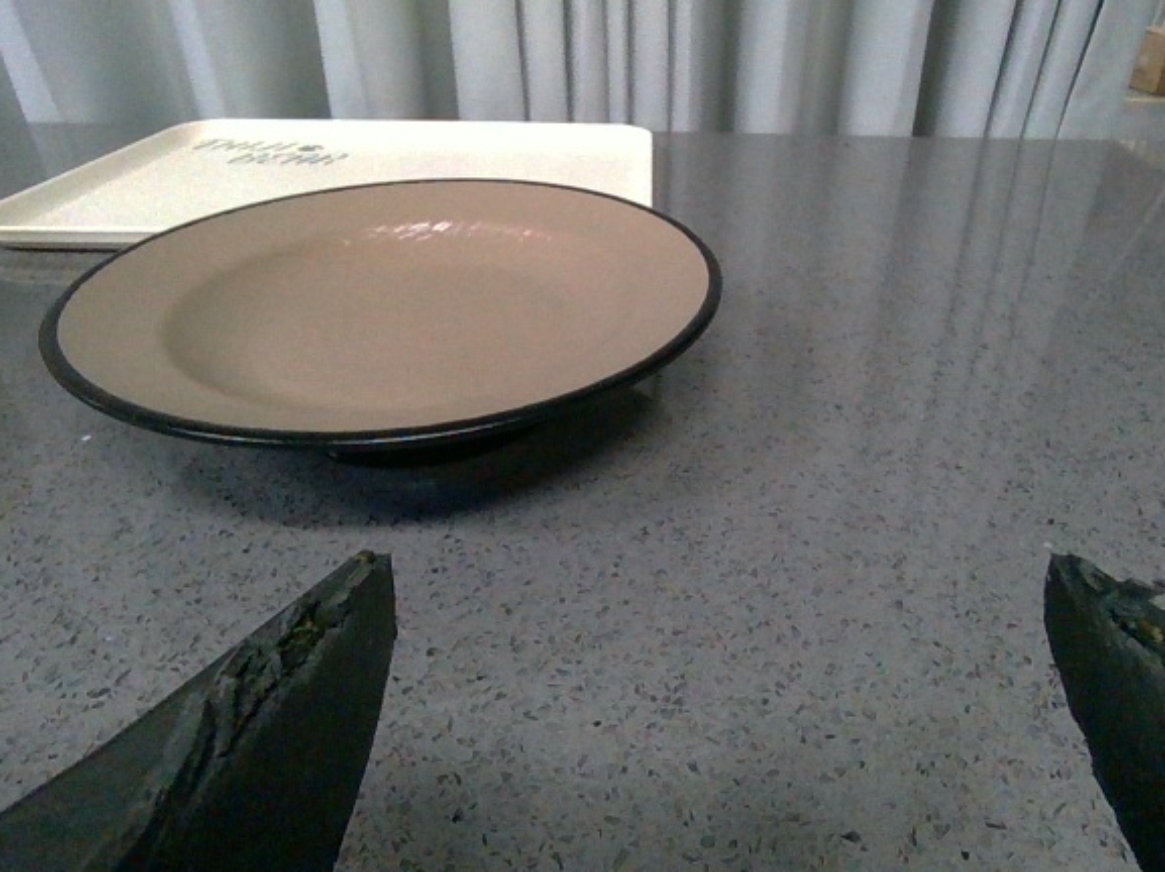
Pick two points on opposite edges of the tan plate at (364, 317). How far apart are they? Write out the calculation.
Real size ~ 20.9 cm
Opposite edges: (41, 345), (719, 287)
Size in pixels = sqrt((719 - 41)**2 + (345 - 287)**2) = 680 px
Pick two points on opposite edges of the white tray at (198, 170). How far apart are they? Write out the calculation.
Real size ~ 41.7 cm
Opposite edges: (11, 195), (651, 144)
Size in pixels = sqrt((651 - 11)**2 + (195 - 144)**2) = 642 px
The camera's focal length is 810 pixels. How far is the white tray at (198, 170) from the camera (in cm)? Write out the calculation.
Depth = focal length * real size / size in pixels = 810 * 41.7 / 642 = 52.6 cm
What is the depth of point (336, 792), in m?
0.087
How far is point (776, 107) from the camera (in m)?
0.690
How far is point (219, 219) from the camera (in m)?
0.332
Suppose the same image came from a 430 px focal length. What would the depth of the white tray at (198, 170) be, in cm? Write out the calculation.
Depth = focal length * real size / size in pixels = 430 * 41.7 / 642 = 27.9 cm
